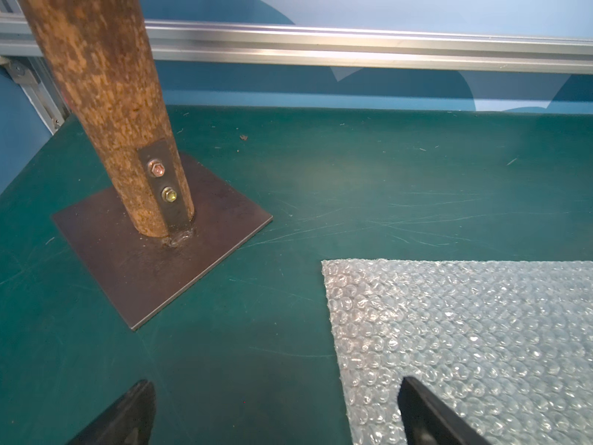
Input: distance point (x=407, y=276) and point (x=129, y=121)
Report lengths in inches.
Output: They're about 8.6 in apart.
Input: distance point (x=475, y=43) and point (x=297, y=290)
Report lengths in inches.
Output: They're about 15.1 in apart.
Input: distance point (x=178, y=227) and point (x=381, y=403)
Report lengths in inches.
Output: They're about 7.5 in apart.
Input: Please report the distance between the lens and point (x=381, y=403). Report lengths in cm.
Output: I'd say 14.6 cm.
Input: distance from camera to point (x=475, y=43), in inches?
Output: 13.6 in, roughly.
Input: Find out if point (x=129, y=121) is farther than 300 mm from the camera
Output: No
